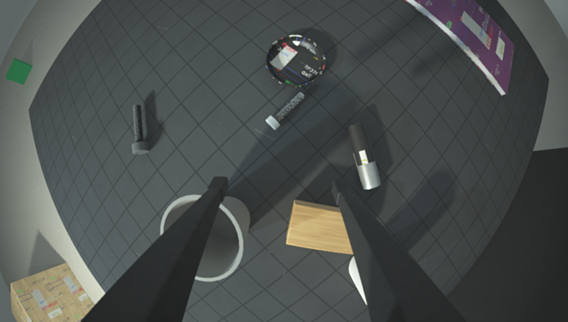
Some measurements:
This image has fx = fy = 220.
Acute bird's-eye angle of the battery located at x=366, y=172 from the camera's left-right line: 74°
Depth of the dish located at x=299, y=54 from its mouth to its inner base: 0.011 metres
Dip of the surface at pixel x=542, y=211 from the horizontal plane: 90°
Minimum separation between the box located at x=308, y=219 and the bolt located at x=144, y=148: 0.188 metres
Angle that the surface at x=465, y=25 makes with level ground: 0°
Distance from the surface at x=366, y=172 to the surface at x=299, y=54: 0.158 metres
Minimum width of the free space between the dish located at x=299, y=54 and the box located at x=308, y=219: 0.123 metres
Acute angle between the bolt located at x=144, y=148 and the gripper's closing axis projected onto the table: 75°
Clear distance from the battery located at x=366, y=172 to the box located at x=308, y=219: 0.025 metres
